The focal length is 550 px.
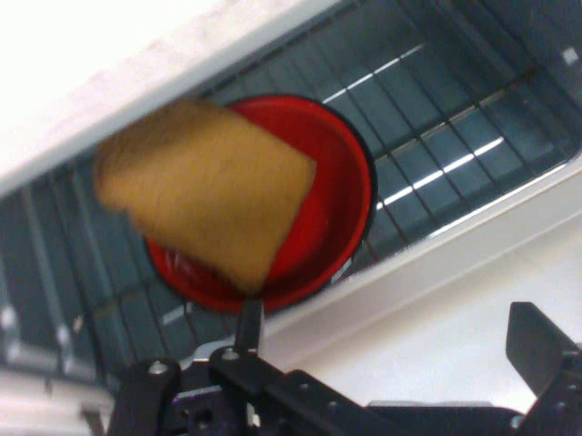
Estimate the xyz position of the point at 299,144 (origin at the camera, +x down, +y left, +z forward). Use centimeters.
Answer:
(-5.2, -0.6, 38.9)

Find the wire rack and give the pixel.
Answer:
(473,136)

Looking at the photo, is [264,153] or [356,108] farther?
[356,108]

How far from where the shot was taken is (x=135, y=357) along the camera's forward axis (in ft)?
1.38

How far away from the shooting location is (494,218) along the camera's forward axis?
0.37 metres

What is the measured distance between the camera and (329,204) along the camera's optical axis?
1.291ft

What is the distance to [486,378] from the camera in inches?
15.01

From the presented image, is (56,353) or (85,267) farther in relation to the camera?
(85,267)

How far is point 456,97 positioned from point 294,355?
0.24m

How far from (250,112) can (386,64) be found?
0.16 metres

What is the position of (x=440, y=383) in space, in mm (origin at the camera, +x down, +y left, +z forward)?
(117, -104, 388)

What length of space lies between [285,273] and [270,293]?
0.03 m

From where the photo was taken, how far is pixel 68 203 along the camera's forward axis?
1.630 feet

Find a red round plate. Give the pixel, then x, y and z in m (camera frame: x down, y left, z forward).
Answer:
(342, 213), at (-0.003, -0.034, 0.373)

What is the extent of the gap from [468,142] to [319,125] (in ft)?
0.45

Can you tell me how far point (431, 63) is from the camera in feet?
1.53

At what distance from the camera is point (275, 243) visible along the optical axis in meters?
0.38

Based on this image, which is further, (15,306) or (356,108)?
(356,108)

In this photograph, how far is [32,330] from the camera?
356 millimetres
